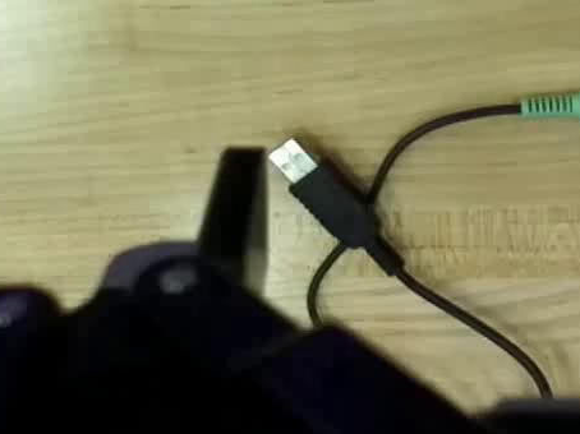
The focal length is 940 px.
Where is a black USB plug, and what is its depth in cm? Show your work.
Position in the image: (334, 201)
Edges: (282, 145), (399, 270)
Span in pixels = sqrt((399 - 282)**2 + (270 - 145)**2) = 171 px
Actual span ~ 5.6 cm
Distance from the camera = focal length * actual span / span in pixels = 940 * 5.6 / 171 = 30.8 cm
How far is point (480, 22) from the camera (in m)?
0.283
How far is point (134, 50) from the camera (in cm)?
30.6
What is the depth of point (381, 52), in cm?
29.2
